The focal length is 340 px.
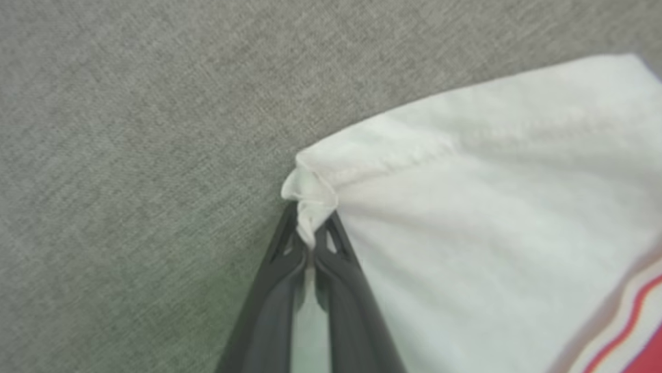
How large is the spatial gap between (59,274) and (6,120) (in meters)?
0.05

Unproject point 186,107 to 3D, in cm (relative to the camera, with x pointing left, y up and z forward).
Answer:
(4.2, 2.3, 9.3)

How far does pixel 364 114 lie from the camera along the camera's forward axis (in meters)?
0.10

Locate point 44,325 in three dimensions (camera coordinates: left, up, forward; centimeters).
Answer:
(8.9, -4.3, 9.2)

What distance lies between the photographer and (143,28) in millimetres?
92

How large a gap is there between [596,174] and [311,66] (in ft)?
0.28

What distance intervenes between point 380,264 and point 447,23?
7.1cm

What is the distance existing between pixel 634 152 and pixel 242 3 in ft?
0.39

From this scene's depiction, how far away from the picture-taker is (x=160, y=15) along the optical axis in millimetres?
92

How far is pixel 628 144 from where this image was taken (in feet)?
0.33

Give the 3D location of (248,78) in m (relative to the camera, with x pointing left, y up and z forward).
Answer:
(0.024, 0.031, 0.094)

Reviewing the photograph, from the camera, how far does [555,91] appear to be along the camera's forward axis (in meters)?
0.10

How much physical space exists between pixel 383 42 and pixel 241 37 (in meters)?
0.04

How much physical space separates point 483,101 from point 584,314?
0.07 metres

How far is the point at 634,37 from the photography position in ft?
0.33

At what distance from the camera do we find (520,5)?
0.10 metres

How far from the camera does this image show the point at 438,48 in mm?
97

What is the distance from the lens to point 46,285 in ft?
0.30
